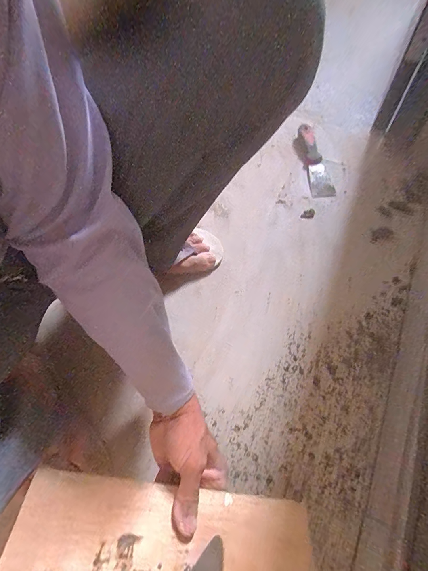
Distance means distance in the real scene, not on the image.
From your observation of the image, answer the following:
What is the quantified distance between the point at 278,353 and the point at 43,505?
1.116ft

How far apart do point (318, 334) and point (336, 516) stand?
9.33 inches

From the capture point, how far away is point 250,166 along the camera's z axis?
67.6cm

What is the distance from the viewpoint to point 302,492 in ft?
1.29

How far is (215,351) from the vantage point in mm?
490

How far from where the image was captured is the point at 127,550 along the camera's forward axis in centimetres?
26.4

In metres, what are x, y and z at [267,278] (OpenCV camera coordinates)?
(0.097, -0.012, 0.550)

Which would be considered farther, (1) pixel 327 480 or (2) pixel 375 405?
(2) pixel 375 405

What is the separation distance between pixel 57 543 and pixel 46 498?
1.40 inches

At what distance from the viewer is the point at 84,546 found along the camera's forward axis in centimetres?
25.7

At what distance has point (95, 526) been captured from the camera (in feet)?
0.88

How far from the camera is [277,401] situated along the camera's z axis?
1.469 feet

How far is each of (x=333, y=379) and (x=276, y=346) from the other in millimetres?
96

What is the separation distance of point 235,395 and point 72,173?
36.3 centimetres

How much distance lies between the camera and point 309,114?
0.82 metres

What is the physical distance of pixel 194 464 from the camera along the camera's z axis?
30.0 centimetres

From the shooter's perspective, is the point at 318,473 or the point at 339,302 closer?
the point at 318,473

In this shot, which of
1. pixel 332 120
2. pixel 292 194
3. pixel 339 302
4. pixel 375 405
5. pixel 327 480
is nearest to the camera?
pixel 327 480

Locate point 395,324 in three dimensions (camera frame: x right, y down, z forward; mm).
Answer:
(299, 65, 502)

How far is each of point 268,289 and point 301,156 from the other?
13.15 inches

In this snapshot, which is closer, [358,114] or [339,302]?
[339,302]

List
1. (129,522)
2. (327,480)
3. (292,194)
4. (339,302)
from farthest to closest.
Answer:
(292,194)
(339,302)
(327,480)
(129,522)

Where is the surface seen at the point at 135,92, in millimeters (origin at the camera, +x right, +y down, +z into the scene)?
(-88, -216, 341)
